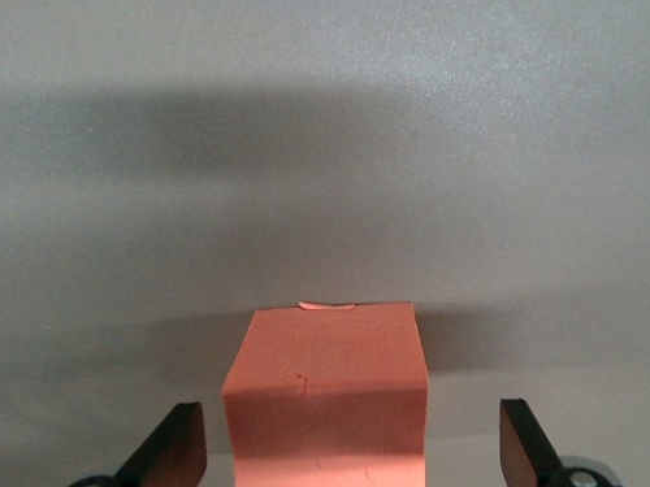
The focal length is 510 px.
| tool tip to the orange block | 3 cm |
